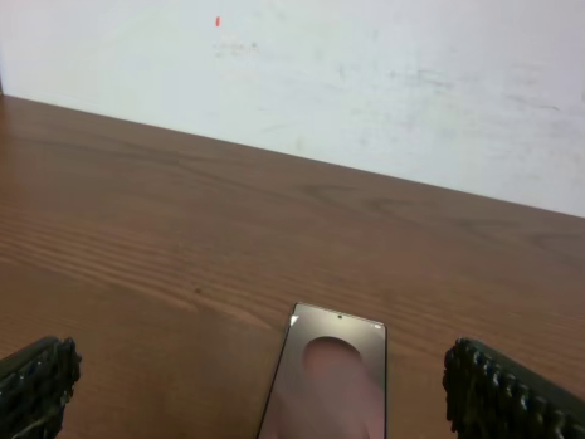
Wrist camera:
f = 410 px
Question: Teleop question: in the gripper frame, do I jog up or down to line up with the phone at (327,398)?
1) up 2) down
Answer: 2

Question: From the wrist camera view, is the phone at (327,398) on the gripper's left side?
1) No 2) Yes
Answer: 1

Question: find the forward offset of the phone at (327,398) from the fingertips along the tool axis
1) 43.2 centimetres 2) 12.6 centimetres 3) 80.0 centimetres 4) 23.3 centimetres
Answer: 2

